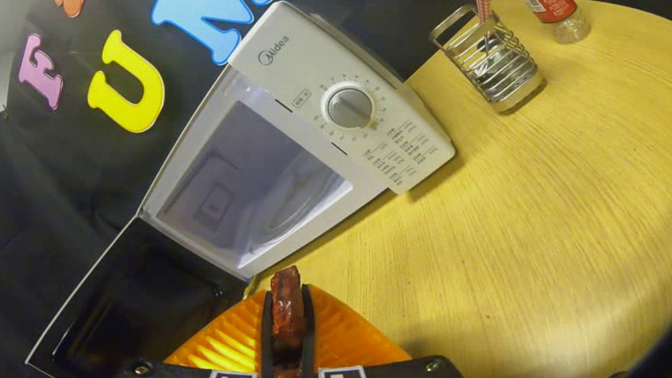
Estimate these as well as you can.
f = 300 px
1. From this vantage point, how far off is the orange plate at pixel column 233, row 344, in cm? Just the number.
8.9
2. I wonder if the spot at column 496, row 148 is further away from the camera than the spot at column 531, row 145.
Yep.
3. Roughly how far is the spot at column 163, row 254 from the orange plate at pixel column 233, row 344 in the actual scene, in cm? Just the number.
40.4
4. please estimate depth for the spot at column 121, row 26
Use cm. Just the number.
57.8
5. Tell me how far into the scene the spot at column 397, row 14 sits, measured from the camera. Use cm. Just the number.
50.9
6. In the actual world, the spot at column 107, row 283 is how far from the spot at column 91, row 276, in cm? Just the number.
2.7
